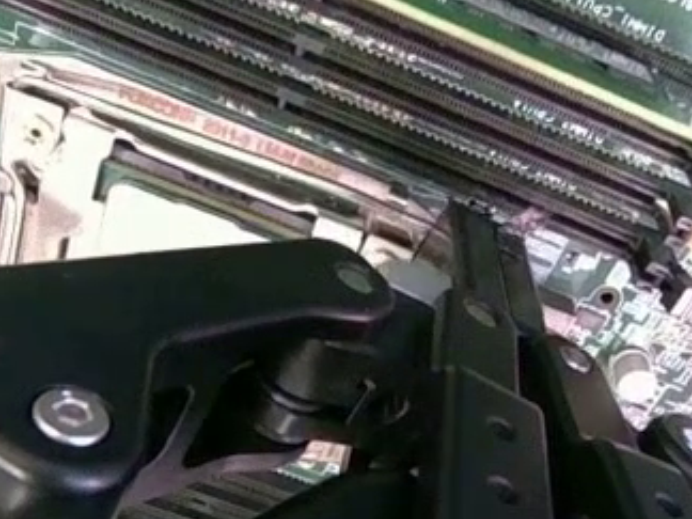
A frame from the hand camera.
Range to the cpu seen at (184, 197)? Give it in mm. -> 164 mm
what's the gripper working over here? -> A computer motherboard
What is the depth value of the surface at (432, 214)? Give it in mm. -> 163 mm
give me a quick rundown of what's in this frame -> A black gripper with metal screws fills the lower part of the view, over a green circuit board. Behind it on the left is a metal frame with reddish lettering around a pale, shiny plate. Long dark memory slots run diagonally across the top, and small components are visible on the right.
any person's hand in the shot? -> No, none visible.
